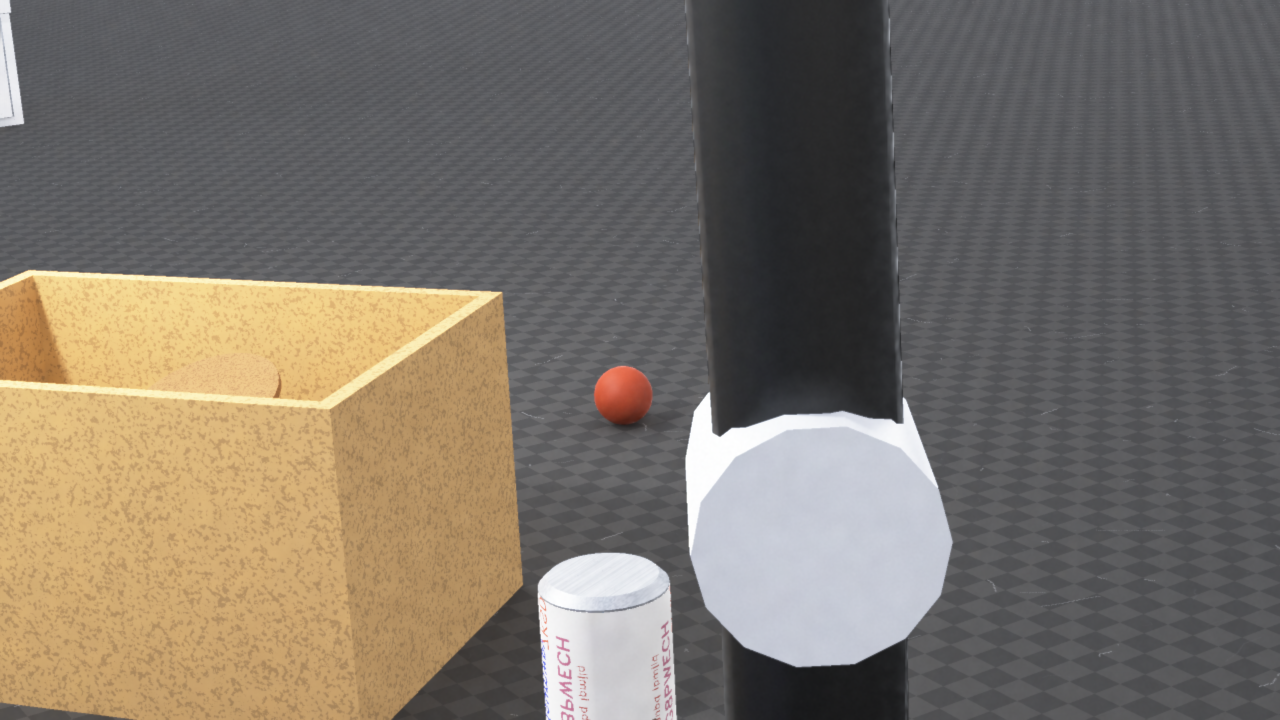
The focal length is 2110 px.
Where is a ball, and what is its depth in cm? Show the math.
Location: (623, 395)
Edge pixels: (607, 371), (639, 419)
Apparent size = √((639 - 607)² + (419 - 371)²) = 58 px
Actual size ≈ 3.9 cm
Depth = focal length × actual size / apparent size = 2110 × 3.9 / 58 = 141.9 cm
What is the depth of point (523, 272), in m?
1.85
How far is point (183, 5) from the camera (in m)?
3.79
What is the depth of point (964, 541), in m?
1.21
